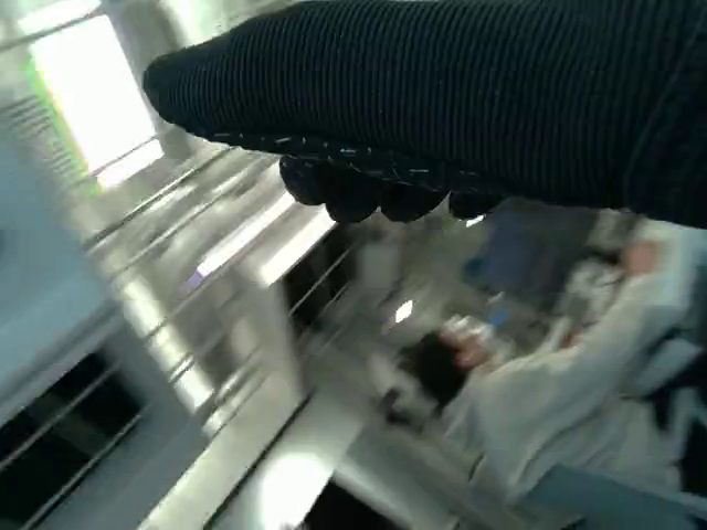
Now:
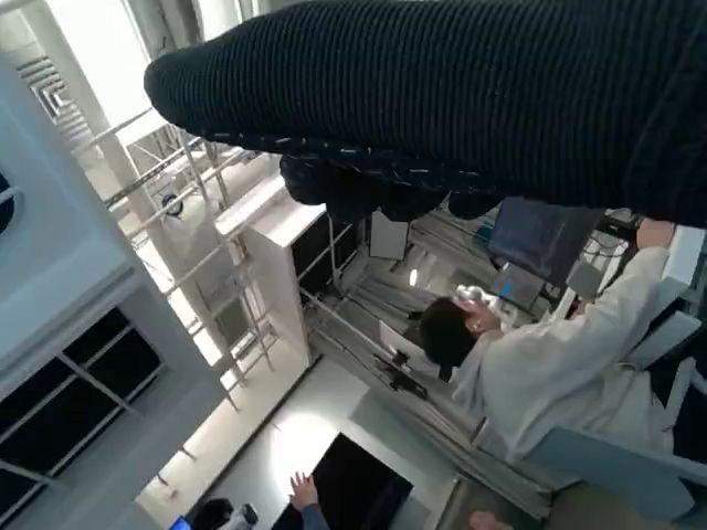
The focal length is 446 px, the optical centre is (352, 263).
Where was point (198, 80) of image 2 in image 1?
on the gripper
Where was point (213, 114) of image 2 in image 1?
on the gripper
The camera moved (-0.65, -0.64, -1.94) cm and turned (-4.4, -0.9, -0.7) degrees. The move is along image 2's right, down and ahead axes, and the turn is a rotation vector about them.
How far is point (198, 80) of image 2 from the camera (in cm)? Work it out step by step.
In image 1: it moves with the camera, so can't triangulate
Depth ≈ 8.3 cm
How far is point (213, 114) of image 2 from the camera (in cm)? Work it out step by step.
In image 1: it moves with the camera, so can't triangulate
Depth ≈ 8.4 cm
